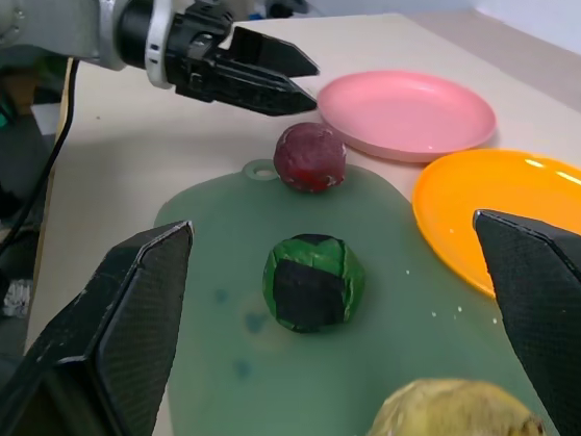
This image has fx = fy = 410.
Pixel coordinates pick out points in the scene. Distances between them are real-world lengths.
From point column 503, row 395 to point column 396, row 196 it is two hundred twenty-four millimetres.
In this image, the depth of point column 308, row 426 is roughly two hundred fifteen millimetres.
In this image, the depth of point column 396, row 196 is roughly three hundred fifty-six millimetres.
Point column 310, row 144 lies at roughly three hundred twenty-five millimetres from the camera.
